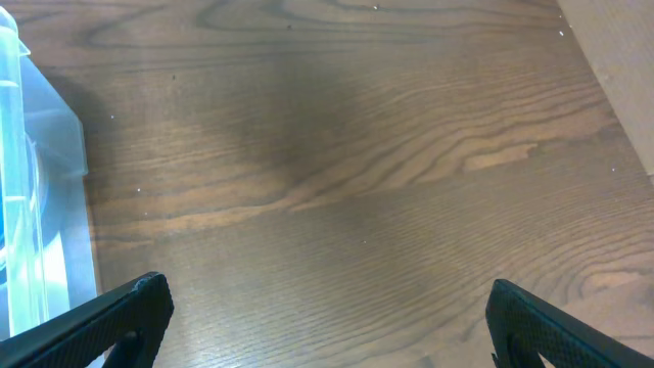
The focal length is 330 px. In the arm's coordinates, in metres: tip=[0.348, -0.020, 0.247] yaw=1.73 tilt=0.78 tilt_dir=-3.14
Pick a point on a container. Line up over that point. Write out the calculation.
Container: pixel (31, 249)
Where the gripper would land: (285, 300)
Error right in the image ≈ -0.159 m
Error up in the image ≈ 0.027 m
Image right, in the arm's axes = (cos(yaw), sin(yaw)) = (cos(1.73), sin(1.73)) = (-0.159, 0.987)
Image up, in the arm's axes = (-sin(yaw), cos(yaw)) = (-0.987, -0.159)
Move = error right × image right + error up × image up = -0.159 × (-0.159, 0.987) + 0.027 × (-0.987, -0.159) = (-0.001, -0.161) m
Goal = tip + move = (0.348, -0.020) + (-0.001, -0.161) = (0.347, -0.181) m
Length of the move = √((-0.001)² + (-0.161)²) = 0.161 m
Lined up to begin with (within 0.02 m)? 0.161 ≥ 0.02, so no
